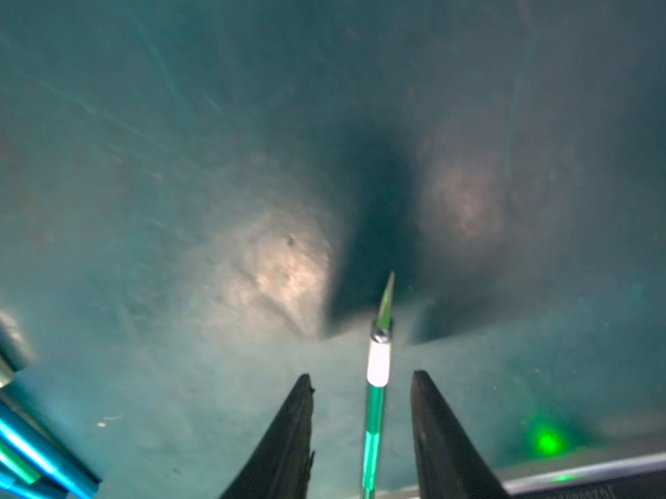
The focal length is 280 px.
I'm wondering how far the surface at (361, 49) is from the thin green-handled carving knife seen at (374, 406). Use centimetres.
Around 12.2 cm, point to point.
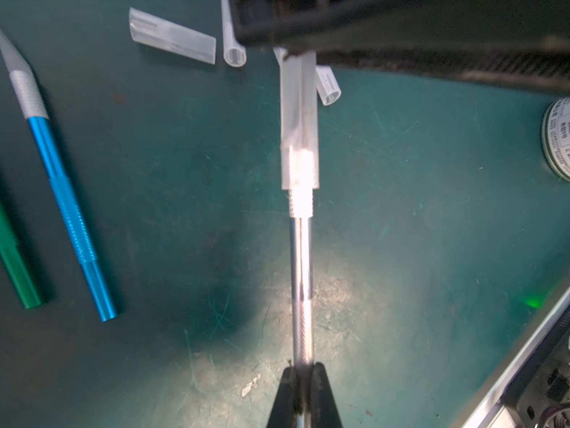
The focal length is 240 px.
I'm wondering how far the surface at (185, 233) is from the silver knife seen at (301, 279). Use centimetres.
Around 7.7 cm, point to point.
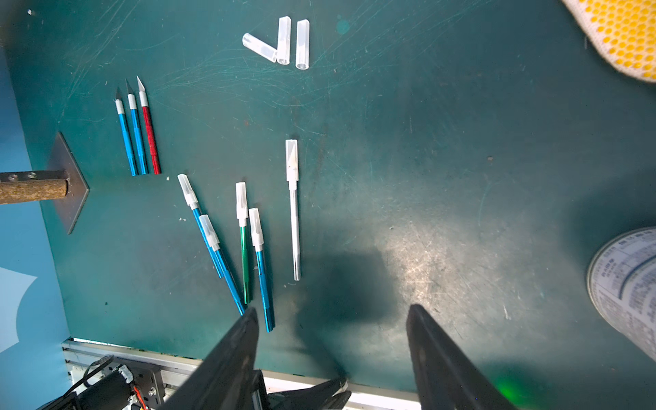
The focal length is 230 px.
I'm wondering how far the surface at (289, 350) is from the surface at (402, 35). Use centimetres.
Around 32.9 cm, point to point.
